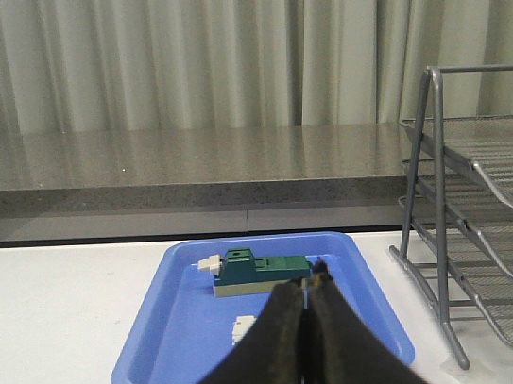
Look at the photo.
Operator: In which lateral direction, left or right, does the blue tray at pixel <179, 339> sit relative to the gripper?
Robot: left
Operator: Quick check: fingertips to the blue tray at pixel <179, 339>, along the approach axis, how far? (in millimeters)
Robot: 306 millimeters
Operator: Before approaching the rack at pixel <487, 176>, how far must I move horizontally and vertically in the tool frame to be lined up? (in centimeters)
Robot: 15.9 centimeters right, 4.1 centimeters down
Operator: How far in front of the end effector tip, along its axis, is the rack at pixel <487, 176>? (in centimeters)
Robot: 27.6 centimeters
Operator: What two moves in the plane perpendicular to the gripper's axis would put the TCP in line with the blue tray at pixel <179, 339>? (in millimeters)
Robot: 121 millimeters left, 223 millimeters down
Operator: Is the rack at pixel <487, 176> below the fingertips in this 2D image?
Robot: no
